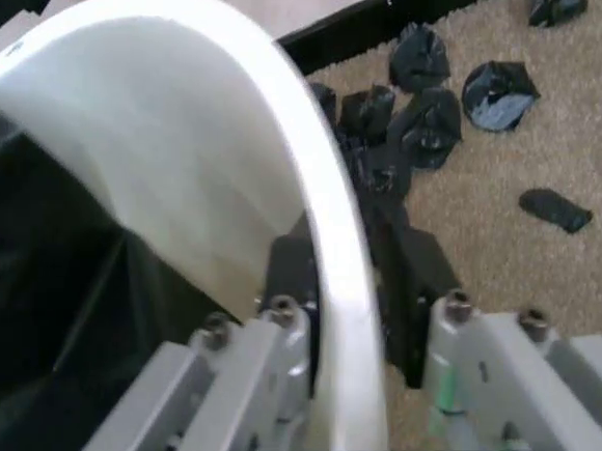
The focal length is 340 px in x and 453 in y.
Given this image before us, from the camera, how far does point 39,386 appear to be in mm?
216

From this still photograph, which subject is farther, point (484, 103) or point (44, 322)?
point (484, 103)

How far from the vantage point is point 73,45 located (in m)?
0.177

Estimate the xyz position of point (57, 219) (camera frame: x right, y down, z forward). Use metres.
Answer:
(-0.162, -0.003, 0.227)

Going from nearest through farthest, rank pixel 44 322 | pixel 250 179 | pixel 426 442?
pixel 250 179 → pixel 44 322 → pixel 426 442

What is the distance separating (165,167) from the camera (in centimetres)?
21.9

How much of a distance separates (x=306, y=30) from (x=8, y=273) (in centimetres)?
33.8

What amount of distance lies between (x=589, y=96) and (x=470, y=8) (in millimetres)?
146

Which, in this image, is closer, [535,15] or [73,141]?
[73,141]

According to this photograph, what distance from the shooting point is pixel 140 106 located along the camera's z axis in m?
0.195

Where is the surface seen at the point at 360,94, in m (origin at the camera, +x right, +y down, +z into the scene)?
(0.073, -0.120, 0.412)

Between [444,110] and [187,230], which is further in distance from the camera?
[444,110]

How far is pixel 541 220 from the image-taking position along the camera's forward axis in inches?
11.94

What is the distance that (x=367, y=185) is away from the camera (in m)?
0.371

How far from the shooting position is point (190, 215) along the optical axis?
23.3cm

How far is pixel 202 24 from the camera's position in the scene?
146 millimetres

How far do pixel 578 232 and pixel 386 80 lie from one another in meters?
0.229

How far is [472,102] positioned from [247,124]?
0.294 metres

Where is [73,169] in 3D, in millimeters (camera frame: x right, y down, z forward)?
(-154, -28, 230)

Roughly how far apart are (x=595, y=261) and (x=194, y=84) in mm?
333

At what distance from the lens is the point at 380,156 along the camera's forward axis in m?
0.375

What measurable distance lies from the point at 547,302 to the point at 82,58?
36.5 cm

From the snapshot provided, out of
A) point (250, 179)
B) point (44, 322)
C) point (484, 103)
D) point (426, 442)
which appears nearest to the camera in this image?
point (250, 179)
